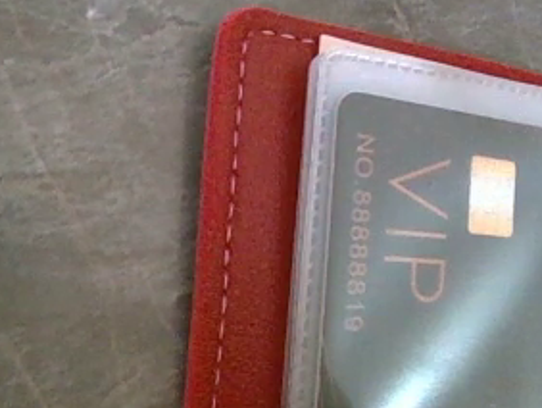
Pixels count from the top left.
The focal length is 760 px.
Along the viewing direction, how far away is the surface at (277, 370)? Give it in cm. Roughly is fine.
9 centimetres
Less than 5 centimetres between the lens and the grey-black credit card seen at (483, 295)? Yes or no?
no
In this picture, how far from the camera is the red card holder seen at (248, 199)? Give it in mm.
95 millimetres
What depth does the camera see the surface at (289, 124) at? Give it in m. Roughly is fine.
0.10 metres
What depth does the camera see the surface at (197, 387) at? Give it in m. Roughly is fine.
0.09 metres
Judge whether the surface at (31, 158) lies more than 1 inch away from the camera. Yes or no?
yes
